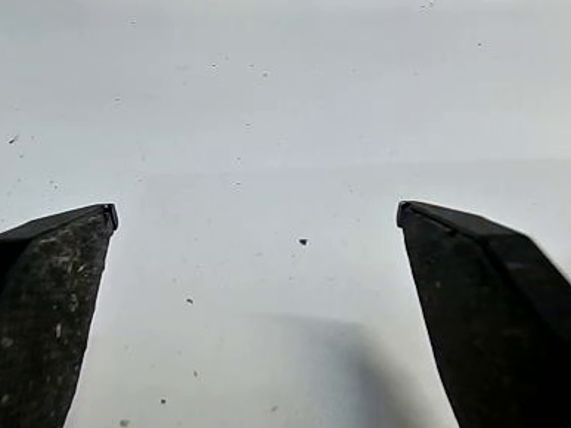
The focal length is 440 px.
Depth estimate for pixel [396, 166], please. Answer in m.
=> 0.164 m
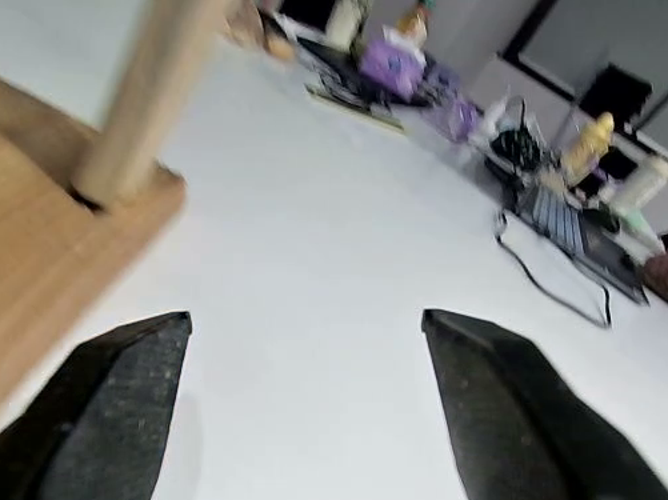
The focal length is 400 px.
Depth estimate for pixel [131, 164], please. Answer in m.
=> 0.186 m
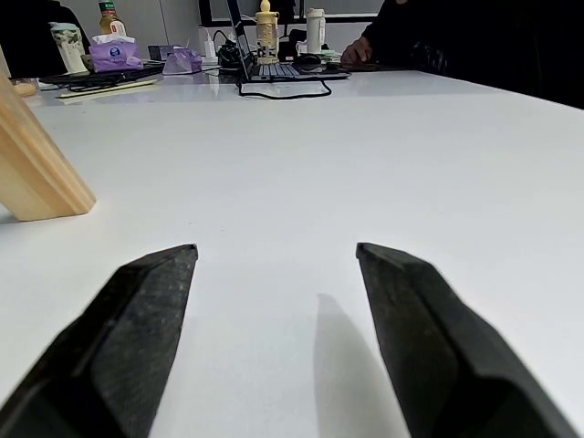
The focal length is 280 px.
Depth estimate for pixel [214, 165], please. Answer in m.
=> 0.249 m
